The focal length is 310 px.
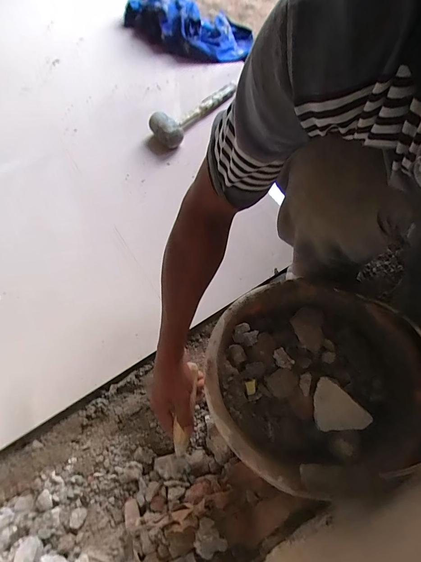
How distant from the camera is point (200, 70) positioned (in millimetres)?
967

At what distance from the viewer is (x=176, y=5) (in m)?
0.99

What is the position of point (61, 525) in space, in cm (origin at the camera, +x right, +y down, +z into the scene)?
(-24.2, 39.7, 50.9)

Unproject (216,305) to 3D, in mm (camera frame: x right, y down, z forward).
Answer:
(12, 50, 640)

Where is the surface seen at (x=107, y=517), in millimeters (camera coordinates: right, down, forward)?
(-168, 388, 515)

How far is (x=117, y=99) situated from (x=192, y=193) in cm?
63.8

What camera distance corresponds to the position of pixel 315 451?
445 mm

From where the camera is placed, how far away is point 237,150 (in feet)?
0.99

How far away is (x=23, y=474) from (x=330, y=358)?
54.7 cm

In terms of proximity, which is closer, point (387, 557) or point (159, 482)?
point (387, 557)

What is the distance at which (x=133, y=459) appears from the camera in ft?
1.79

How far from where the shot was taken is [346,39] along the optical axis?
0.626ft

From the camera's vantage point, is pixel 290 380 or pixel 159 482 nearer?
pixel 290 380

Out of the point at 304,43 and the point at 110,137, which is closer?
the point at 304,43

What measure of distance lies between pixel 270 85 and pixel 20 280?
63.3 cm

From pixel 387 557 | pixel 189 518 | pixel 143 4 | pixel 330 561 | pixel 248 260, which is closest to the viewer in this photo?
pixel 387 557

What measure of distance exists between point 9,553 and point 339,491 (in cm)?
51.5

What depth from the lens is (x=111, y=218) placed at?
0.75m

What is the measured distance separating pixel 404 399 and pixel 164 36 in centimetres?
119.4

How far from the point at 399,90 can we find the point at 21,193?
83.8 cm

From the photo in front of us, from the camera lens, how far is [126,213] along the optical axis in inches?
29.47

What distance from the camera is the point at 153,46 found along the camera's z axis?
45.90 inches

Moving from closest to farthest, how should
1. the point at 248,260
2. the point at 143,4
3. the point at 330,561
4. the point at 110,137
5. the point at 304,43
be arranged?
the point at 304,43
the point at 330,561
the point at 248,260
the point at 110,137
the point at 143,4
